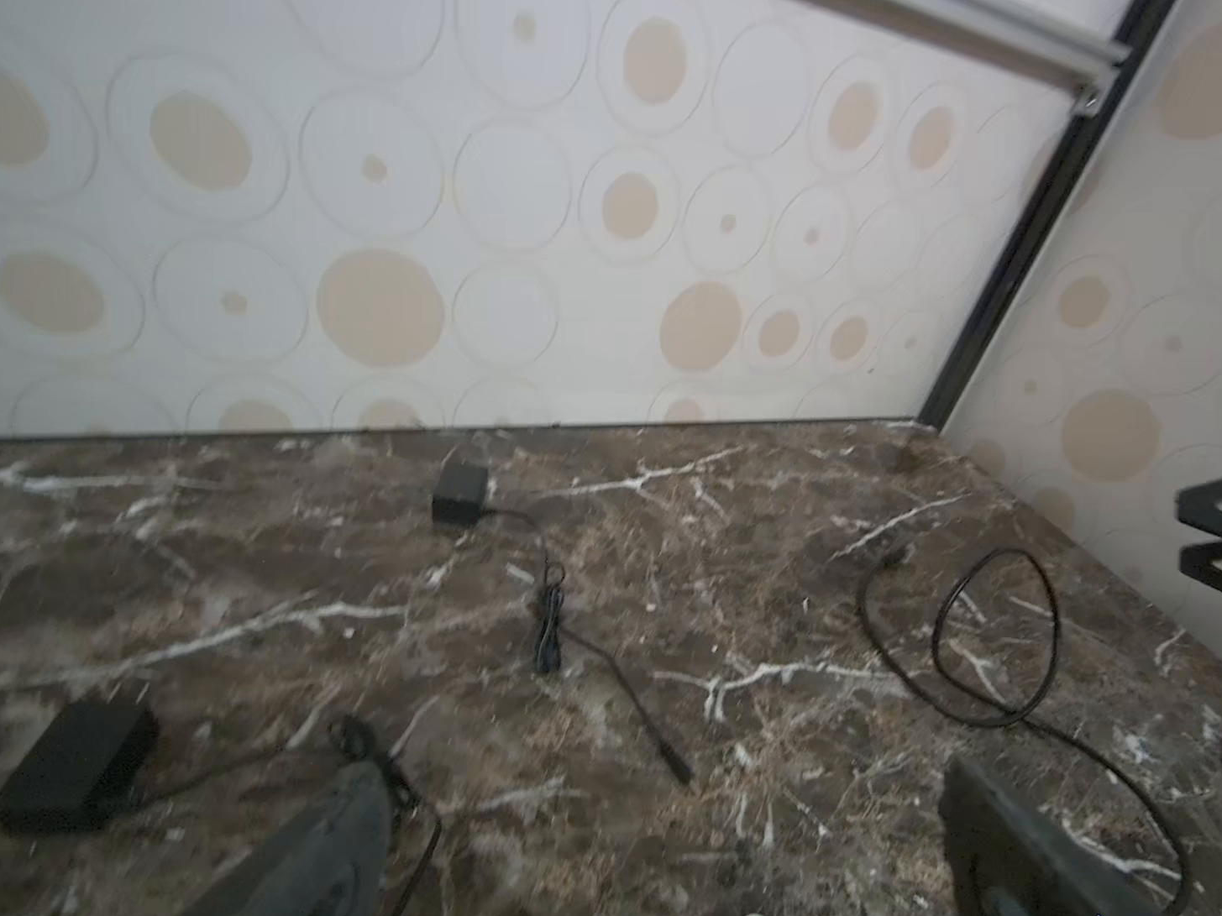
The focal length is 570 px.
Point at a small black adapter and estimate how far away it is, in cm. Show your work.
Position in the image: (66, 788)
Endpoints: (37, 740), (120, 802)
Size in the image = sqrt((120 - 37)^2 + (802 - 740)^2) = 104 px
True size ≈ 4.5 cm
Depth = focal length * true size / size in the image = 570 * 4.5 / 104 = 24.7 cm
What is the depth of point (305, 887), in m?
0.074
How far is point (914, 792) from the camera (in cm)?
36.2
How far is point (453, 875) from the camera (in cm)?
27.6
